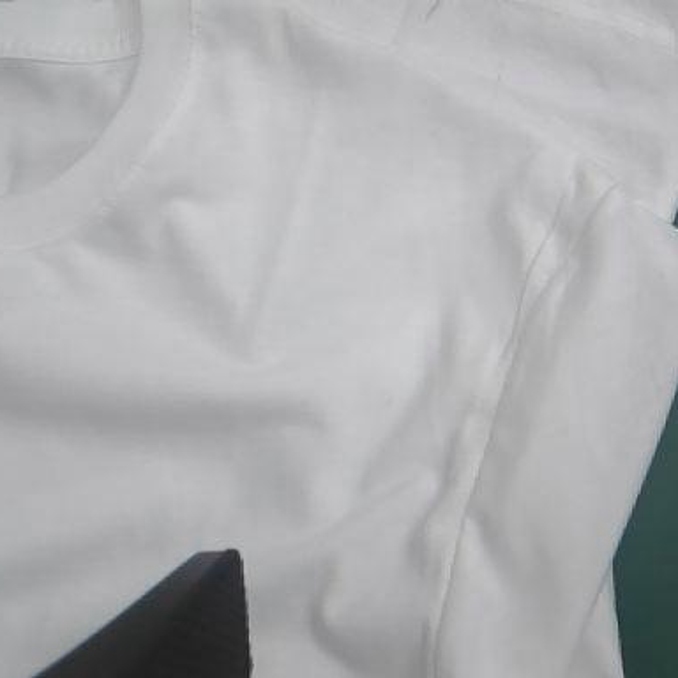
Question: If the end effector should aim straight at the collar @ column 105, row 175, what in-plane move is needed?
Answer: Left by 132 millimeters / up by 29 millimeters.

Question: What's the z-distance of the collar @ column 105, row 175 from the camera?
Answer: Approx. 329 millimeters.

